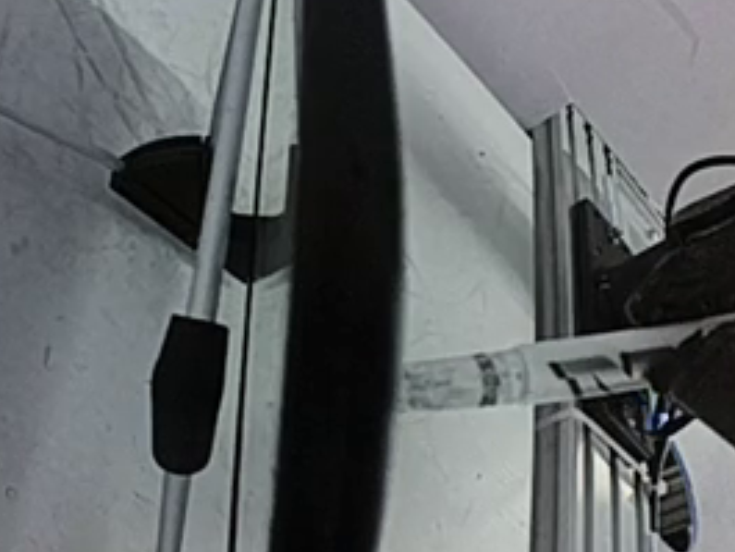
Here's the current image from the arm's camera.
Determine whether the spot at column 614, row 478 or the spot at column 95, row 264 is closer to the camera.
Answer: The spot at column 95, row 264.
Need depth of the spot at column 669, row 115 from the camera.
Answer: 705 mm.
Report the depth difference of the spot at column 187, row 198 with respect to the spot at column 117, row 467.
Answer: 55 mm.
Tell me how far into the scene the spot at column 79, row 106 sits, measured from the camera.
Answer: 333 mm.
Could you estimate how far the spot at column 578, row 264 is from the camera?
Answer: 603 mm.
